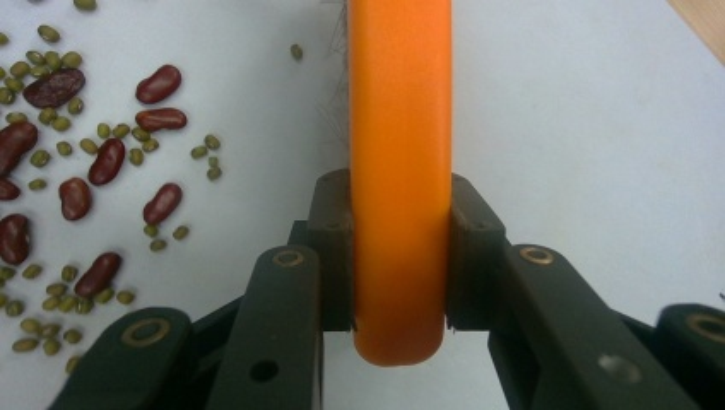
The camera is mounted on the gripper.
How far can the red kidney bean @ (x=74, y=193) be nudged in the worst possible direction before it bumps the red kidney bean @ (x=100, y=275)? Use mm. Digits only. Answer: 13
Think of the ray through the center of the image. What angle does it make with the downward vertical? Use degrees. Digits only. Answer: 20
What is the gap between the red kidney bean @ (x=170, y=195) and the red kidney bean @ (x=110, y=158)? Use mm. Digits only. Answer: 13
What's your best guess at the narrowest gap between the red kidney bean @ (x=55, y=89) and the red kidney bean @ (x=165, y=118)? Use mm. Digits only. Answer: 18
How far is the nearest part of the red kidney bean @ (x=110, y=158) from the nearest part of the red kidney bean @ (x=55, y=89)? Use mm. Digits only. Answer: 16
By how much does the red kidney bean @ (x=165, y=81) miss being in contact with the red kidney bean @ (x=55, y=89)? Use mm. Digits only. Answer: 15
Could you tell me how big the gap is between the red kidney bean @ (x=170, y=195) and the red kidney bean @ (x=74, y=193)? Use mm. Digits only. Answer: 16
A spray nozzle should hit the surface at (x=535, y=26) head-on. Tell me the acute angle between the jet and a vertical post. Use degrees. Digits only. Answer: 0
